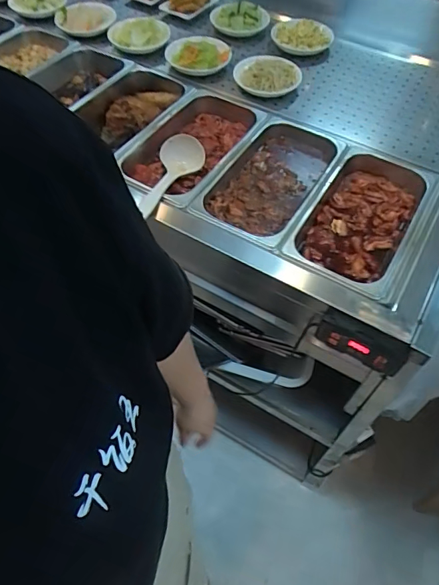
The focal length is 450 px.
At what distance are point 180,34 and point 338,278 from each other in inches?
30.21

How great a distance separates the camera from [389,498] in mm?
1348

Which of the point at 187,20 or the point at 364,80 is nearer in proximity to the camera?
the point at 364,80

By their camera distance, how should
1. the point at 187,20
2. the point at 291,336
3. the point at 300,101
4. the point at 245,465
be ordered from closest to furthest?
the point at 291,336
the point at 300,101
the point at 187,20
the point at 245,465

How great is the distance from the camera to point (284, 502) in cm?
129.5

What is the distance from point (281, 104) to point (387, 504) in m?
1.162

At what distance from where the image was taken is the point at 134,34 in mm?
1027

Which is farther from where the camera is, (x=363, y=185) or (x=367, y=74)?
(x=367, y=74)

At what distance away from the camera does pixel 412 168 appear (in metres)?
0.858

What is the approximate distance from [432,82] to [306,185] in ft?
1.535

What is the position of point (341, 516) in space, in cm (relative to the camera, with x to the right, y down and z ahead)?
(34.3, 62.9, 125.7)

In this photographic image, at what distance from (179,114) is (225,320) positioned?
441 millimetres

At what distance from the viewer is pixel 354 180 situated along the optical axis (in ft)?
2.790

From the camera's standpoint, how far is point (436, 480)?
52.74 inches

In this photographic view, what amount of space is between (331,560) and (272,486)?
0.239 metres

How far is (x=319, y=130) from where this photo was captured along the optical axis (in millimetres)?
894

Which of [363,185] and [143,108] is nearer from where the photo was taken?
[363,185]

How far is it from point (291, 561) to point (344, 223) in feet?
3.169

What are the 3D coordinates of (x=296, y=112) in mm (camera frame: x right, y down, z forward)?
(160, -374, 926)

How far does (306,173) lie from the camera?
0.849 m

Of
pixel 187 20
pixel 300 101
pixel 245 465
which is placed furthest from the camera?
pixel 245 465

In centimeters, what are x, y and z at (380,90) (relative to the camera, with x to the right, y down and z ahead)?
(35.0, -44.0, 97.4)

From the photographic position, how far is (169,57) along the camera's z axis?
994 millimetres
